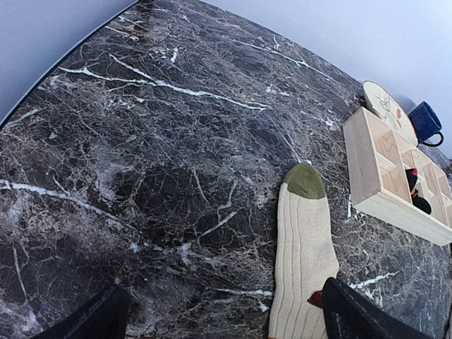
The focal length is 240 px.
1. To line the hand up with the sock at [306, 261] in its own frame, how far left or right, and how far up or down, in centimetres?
To line the gripper up with the sock at [306, 261] in its own frame, it should move 8.5 centimetres to the right and 8.7 centimetres down.
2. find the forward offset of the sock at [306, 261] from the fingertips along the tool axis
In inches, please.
4.1 inches in the pointing direction.
